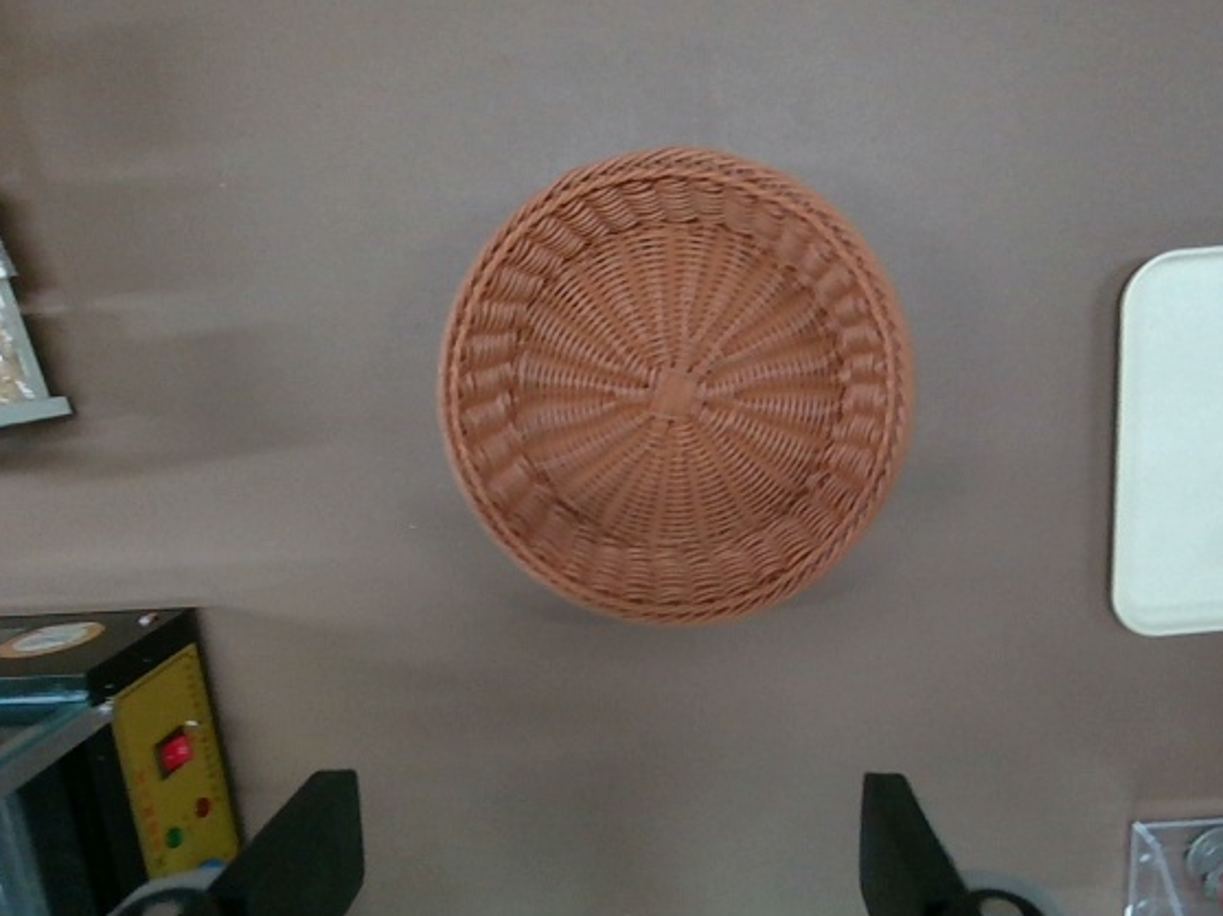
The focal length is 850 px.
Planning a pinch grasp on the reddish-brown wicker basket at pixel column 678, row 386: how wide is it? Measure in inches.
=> 11.3 in
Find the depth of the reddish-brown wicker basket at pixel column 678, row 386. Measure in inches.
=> 22.1 in
